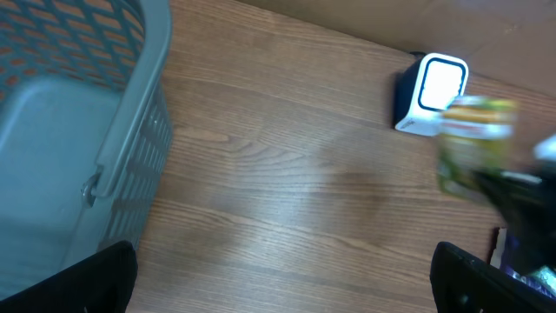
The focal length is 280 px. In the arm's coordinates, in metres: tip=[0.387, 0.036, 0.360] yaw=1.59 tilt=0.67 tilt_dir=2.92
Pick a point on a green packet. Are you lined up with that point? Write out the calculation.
Green packet: at (478, 121)
Going straight down, the gripper lands at: (236, 222)
Gap right in the picture ≈ 0.228 m
Gap up in the picture ≈ 0.107 m
Picture right, in the arm's axes = (cos(yaw), sin(yaw)) = (cos(1.59), sin(1.59)) = (-0.019, 1.000)
Picture up, in the arm's axes = (-sin(yaw), cos(yaw)) = (-1.000, -0.019)
Move = gap right × picture right + gap up × picture up = 0.228 × (-0.019, 1.000) + 0.107 × (-1.000, -0.019) = (-0.111, 0.226) m
New position = tip + move = (0.387, 0.036) + (-0.111, 0.226) = (0.276, 0.262) m
Length of the move = √((-0.111)² + 0.226²) = 0.252 m
Lined up (within 0.02 m)? 0.252 ≥ 0.02, so no
